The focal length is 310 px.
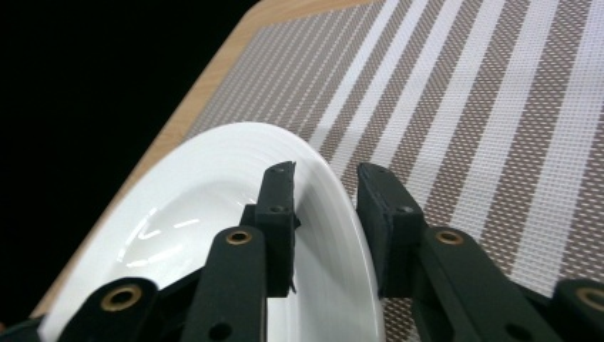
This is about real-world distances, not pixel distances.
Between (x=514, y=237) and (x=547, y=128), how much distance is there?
0.145ft

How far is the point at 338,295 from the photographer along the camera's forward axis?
82 mm

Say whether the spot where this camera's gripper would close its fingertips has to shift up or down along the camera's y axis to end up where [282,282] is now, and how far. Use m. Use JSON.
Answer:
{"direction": "down", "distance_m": 0.020}

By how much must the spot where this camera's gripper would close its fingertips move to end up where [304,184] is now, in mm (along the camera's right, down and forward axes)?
(-8, -4, -6)

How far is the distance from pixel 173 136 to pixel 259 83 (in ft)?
0.358

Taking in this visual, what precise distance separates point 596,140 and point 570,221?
31 millimetres

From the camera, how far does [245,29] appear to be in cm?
33.3

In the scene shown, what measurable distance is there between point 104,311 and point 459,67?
0.166 meters

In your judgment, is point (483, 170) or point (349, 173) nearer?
point (483, 170)

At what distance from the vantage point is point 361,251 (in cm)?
8.1

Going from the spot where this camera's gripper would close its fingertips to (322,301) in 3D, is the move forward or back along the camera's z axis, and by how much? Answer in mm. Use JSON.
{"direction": "back", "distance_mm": 27}

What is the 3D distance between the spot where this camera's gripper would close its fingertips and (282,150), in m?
0.030

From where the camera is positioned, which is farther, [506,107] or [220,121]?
[220,121]

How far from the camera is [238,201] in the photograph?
164 mm

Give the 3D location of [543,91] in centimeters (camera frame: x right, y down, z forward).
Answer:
(9.6, -3.2, 12.1)

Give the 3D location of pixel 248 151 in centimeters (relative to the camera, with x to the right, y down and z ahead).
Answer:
(-2.6, -1.0, 15.7)

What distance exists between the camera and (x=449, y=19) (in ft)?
0.561

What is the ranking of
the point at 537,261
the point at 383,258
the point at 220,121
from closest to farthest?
the point at 383,258 → the point at 537,261 → the point at 220,121

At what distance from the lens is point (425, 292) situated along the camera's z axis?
0.070 meters

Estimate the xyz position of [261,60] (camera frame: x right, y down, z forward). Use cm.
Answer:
(-3.5, -9.9, 27.5)

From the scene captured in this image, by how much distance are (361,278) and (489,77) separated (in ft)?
0.378

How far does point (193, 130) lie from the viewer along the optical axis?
28.3 cm

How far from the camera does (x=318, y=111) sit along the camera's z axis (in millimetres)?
194

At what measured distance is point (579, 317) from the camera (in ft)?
0.170

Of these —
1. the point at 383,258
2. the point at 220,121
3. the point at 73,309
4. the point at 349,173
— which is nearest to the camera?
the point at 383,258

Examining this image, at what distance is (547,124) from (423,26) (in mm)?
96

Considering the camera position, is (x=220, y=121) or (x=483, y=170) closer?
(x=483, y=170)
